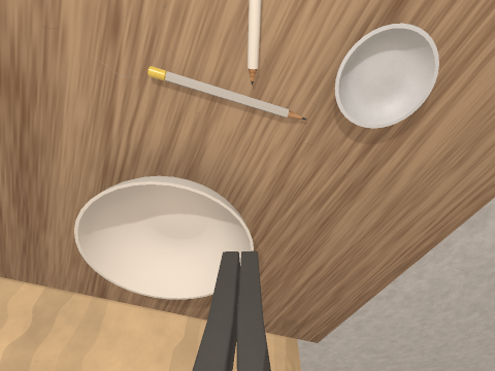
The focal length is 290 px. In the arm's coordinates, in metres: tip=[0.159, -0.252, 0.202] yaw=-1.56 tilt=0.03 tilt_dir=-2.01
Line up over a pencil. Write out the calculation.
Pencil: pixel (221, 93)
Where the gripper would land: (246, 105)
Gap right in the image ≈ -0.020 m
Gap up in the image ≈ 0.014 m
Image right, in the arm's axes = (cos(yaw), sin(yaw)) = (cos(-1.56), sin(-1.56)) = (0.011, -1.000)
Image up, in the arm's axes = (-sin(yaw), cos(yaw)) = (1.000, 0.011)
Move = gap right · image right + gap up · image up = -0.020 · (0.011, -1.000) + 0.014 · (1.000, 0.011) = (0.014, 0.020) m
New position = tip + move = (0.159, -0.252) + (0.014, 0.020) = (0.173, -0.232) m
Distance to move = √(0.014² + 0.020²) = 0.024 m
Lined up before the move (within 0.02 m)? 0.024 ≥ 0.02, so no
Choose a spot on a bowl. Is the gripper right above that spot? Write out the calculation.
Bowl: pixel (387, 75)
Where the gripper would land: (246, 105)
Gap right in the image ≈ 0.118 m
Gap up in the image ≈ 0.024 m
Image right, in the arm's axes = (cos(yaw), sin(yaw)) = (cos(-1.56), sin(-1.56)) = (0.011, -1.000)
Image up, in the arm's axes = (-sin(yaw), cos(yaw)) = (1.000, 0.011)
Move = gap right · image right + gap up · image up = 0.118 · (0.011, -1.000) + 0.024 · (1.000, 0.011) = (0.025, -0.118) m
New position = tip + move = (0.159, -0.252) + (0.025, -0.118) = (0.184, -0.370) m
Distance to move = √(0.025² + (-0.118)²) = 0.121 m
Lined up (within 0.02 m)? 0.121 ≥ 0.02, so no
